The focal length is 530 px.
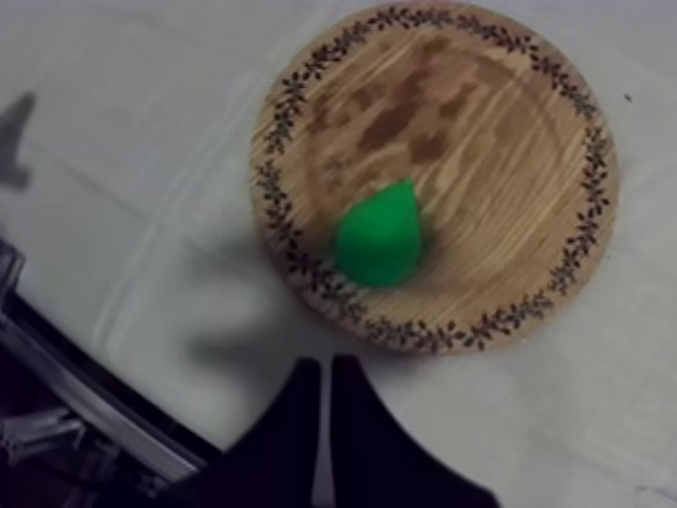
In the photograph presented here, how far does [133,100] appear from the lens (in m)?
0.454

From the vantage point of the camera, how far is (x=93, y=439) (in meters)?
0.412

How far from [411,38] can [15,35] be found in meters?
0.446

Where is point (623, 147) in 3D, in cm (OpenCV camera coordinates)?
(25.0, -9.4, 40.7)

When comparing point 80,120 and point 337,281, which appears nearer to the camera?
point 337,281

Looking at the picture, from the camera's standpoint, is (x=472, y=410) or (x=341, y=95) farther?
(x=341, y=95)

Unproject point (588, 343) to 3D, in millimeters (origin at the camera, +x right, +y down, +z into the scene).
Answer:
(202, 73, 387)

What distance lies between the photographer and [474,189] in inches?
16.15

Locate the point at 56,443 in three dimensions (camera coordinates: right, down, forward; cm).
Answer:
(-26.1, 17.5, 41.2)

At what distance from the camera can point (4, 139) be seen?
0.465m

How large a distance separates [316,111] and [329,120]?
0.013 metres

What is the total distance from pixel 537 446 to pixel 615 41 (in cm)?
37.5

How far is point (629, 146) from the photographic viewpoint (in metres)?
0.406

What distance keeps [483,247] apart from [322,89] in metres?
0.187

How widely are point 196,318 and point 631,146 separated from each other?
40.3 centimetres

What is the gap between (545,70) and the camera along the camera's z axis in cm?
41.4

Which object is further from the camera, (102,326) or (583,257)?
(102,326)

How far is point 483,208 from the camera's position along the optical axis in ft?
1.336

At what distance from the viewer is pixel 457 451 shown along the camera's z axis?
385 millimetres

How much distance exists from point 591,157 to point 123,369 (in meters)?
0.435

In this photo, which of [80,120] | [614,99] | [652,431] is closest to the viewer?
[652,431]

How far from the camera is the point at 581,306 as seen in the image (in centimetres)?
39.2

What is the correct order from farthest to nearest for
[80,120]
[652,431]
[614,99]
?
[80,120] → [614,99] → [652,431]
